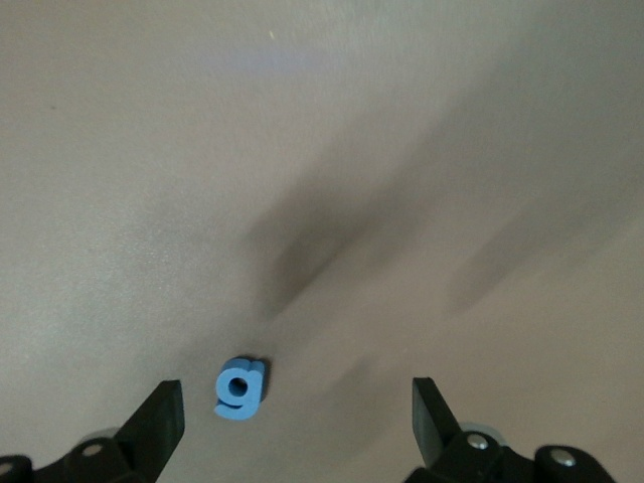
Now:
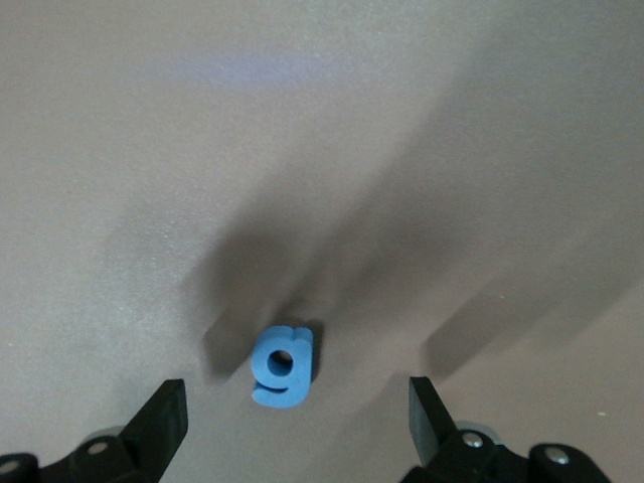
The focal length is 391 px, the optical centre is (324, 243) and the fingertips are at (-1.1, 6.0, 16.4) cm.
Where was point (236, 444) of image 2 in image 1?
[199, 444]
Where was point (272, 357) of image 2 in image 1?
[232, 382]
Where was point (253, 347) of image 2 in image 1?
[218, 372]
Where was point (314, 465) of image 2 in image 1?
[258, 464]
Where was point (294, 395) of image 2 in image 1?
[246, 411]
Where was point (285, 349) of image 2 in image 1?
[242, 377]
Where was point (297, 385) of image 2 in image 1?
[249, 404]
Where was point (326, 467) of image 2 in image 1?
[268, 465]
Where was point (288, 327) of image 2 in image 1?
[246, 360]
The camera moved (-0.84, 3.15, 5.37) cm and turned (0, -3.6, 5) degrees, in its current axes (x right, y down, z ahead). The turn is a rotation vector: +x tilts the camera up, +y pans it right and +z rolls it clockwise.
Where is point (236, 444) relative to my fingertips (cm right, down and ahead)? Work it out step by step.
Same point in image 1: (199, 444)
Lens distortion: small
With the camera's turn undone = (199, 444) rotated by (0, 3.6, -5) degrees = (243, 450)
Shift in x = 243 - 236 = 7 px, too small to triangulate
Depth ≈ 17.2 cm
Right of the camera = (x - centre x) * depth / focal length = (236 - 324) * 17.2 / 391 = -3.9 cm
Down from the camera = (y - centre y) * depth / focal length = (444 - 243) * 17.2 / 391 = 8.8 cm
From the fingertips = (right, down, depth) - fingertips = (-3.9, 8.8, 17.2) - (-1.1, 6.0, 16.4) = (-2.8, 2.8, 0.8) cm
If I closed now, would that point be between the fingertips? no
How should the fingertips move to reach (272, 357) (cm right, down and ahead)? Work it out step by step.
Same point in image 1: (232, 382)
Lens distortion: small
With the camera's turn undone = (232, 382) rotated by (0, 3.6, -5) degrees = (270, 387)
Shift in y = 387 - 357 = 30 px
Pixels from centre = 387 - 243 = 144 px
Depth = (focal length * move down - pixels from centre * move ahead) / shift = (391 * 3.15 - 144 * 5.37) / 30 = (1231.65 - 773.28) / 30 = 458.37 / 30 = 15.3 cm
Right of the camera = (x - centre x) * depth / focal length = (272 - 324) * 15.3 / 391 = -2.0 cm
Down from the camera = (y - centre y) * depth / focal length = (357 - 243) * 15.3 / 391 = 4.5 cm
From the fingertips = (right, down, depth) - fingertips = (-2.0, 4.5, 15.3) - (-1.1, 6.0, 16.4) = (-0.9, -1.5, -1.1) cm
If I closed now, would that point be between the fingertips? maybe
